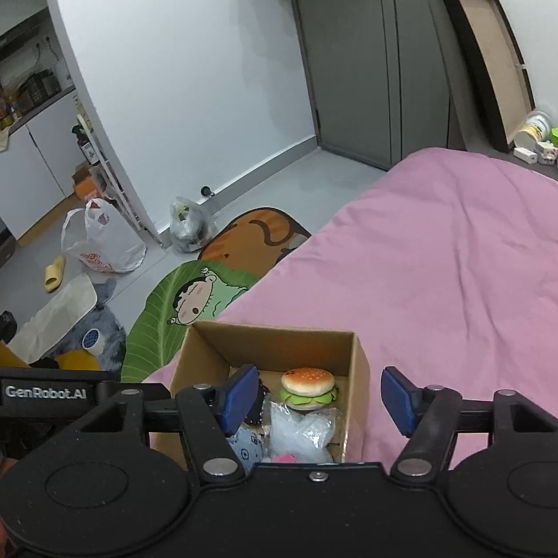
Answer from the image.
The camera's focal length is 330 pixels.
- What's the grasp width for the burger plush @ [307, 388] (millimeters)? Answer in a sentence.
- To fit around the burger plush @ [307, 388], the fingers should spread 49 millimeters.
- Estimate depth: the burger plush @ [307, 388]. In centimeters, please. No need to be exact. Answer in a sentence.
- From where the picture was taken, the burger plush @ [307, 388] is about 28 centimeters away.
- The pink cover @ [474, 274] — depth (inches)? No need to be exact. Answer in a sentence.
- The range from the camera to the pink cover @ [474, 274] is 15 inches.
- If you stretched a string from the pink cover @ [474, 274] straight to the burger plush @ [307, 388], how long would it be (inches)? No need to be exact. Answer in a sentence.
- The pink cover @ [474, 274] and the burger plush @ [307, 388] are 10 inches apart.
